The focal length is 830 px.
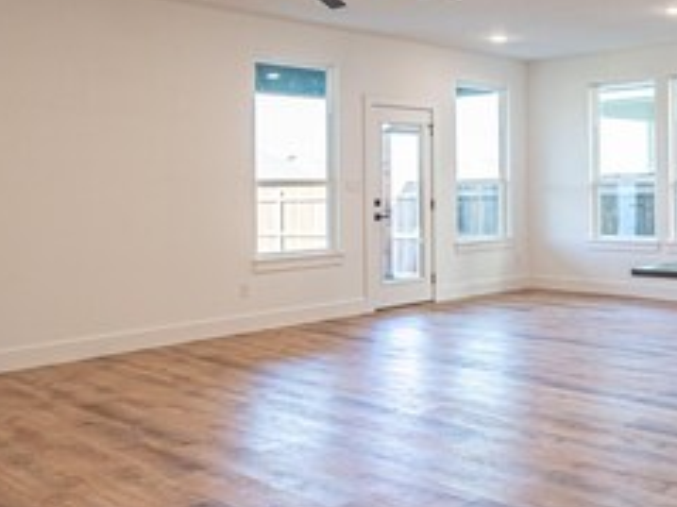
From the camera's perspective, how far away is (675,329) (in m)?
6.43

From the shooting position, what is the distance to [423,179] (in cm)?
866

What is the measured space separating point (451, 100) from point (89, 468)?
573cm

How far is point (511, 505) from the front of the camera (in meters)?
3.22

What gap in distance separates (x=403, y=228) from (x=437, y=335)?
2.01m

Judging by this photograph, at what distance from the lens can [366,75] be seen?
8057 millimetres

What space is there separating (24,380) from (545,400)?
134 inches

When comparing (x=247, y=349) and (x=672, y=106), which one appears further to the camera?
(x=672, y=106)

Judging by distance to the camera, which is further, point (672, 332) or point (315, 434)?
point (672, 332)

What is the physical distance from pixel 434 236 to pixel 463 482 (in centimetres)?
536

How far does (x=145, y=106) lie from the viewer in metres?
6.87

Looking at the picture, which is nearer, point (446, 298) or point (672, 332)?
point (672, 332)

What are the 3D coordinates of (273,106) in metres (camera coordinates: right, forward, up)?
(-0.52, 7.62, 1.32)

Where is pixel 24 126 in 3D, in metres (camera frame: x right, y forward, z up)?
(-2.07, 6.40, 0.92)

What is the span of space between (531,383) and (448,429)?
0.99 m

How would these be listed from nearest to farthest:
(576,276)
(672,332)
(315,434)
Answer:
(315,434)
(672,332)
(576,276)

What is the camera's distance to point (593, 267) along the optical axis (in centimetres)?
888

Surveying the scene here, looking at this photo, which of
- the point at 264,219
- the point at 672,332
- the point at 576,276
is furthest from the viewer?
the point at 576,276

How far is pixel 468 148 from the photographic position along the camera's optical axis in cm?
919

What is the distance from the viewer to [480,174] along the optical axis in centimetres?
927

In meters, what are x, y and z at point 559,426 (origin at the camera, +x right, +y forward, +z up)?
(1.12, 4.13, -0.88)

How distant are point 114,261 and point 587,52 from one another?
513cm

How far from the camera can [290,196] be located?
776 centimetres
